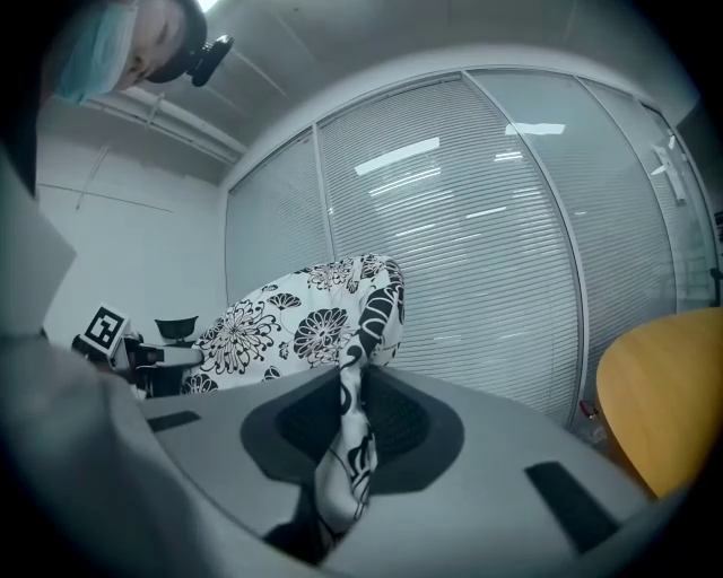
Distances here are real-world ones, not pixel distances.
est. distance point <478, 211> to point <482, 384>: 58.1 cm
more distant: point <336, 181> or point <478, 211>: Point <336, 181>
distance from camera to point <480, 213>: 40.0 cm
nearest to cam (point <493, 219>|point <389, 159>): Point <493, 219>
point <482, 384> camera depth: 48.9 cm
point <389, 159> to point <336, 181> dist: 19.4 cm
point <381, 186> observed depth: 48.7 cm
